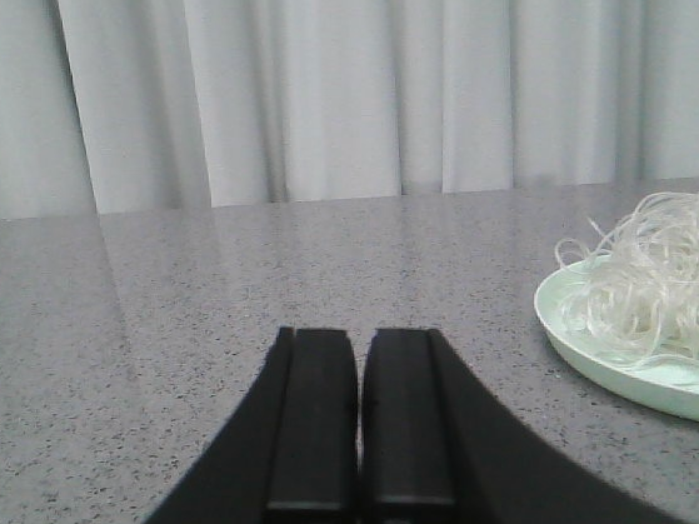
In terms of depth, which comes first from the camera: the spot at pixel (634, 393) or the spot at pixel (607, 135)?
The spot at pixel (634, 393)

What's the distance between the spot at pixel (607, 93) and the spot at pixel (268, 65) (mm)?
383 millimeters

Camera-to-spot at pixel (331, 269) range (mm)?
506 millimeters

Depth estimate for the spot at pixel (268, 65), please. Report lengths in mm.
713 millimeters

